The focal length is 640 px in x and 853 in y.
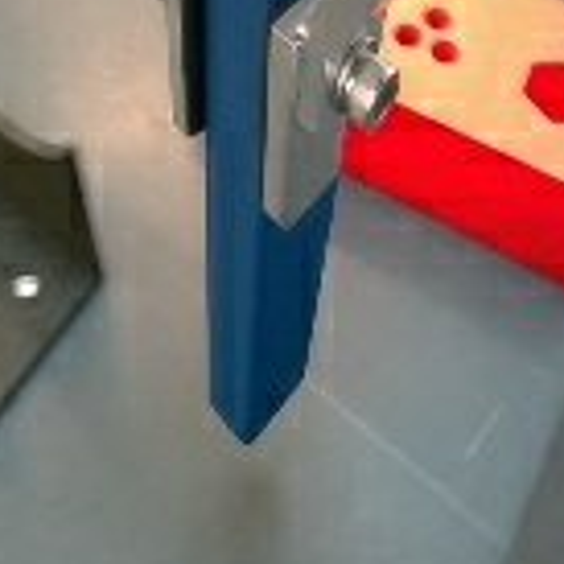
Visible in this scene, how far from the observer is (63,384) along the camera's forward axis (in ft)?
0.978

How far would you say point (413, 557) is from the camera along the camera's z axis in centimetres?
27.2

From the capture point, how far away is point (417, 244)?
34.3 cm

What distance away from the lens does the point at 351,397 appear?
302 millimetres

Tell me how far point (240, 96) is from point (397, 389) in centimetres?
19.2

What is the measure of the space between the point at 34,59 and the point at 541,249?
12.14 inches

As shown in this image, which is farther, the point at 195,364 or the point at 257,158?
the point at 195,364

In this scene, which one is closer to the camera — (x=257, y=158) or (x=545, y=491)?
(x=257, y=158)

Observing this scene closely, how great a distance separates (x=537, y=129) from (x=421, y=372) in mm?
102

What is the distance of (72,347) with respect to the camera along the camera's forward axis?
30.7 cm

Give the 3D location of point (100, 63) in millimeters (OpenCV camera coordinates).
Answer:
(-115, -104, 396)

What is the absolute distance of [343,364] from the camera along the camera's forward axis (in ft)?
1.016

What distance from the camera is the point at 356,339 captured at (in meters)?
0.316

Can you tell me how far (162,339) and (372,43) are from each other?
22.0 centimetres

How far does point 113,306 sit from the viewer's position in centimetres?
31.9

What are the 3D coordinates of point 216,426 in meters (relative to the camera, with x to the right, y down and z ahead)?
(-0.030, 0.049, 0.293)

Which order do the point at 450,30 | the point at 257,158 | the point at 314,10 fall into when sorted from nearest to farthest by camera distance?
the point at 314,10, the point at 257,158, the point at 450,30

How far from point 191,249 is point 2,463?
12.2 cm

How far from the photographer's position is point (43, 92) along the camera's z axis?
0.383 m

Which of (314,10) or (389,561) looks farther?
(389,561)

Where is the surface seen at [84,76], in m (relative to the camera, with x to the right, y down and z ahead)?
(-0.124, -0.097, 0.391)

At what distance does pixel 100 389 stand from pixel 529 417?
19.7 centimetres

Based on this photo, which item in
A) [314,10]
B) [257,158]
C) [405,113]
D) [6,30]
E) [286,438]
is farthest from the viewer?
[6,30]
